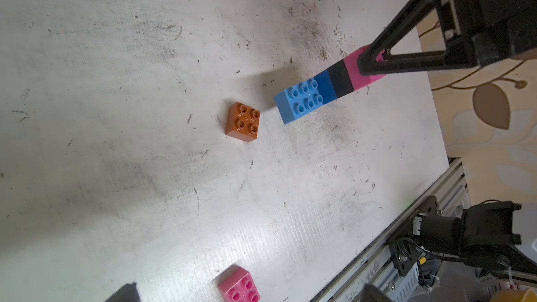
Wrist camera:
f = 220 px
If the gripper moves right, does it get farther from the pink brick at [238, 290]? Yes or no?

Yes

If you compare how far the orange brick at [242, 122] and the blue brick at [300, 99] are from the gripper's fingertips, which one is farther?

blue brick

Assess: does a 0.1 meters forward motion of the gripper take the fingertips past the pink brick at [238, 290]? Yes or no?

Yes

Assuming the orange brick at [242, 122] stays put, should the pink brick at [238, 290] be carried down or up in the picture to reach it?

up

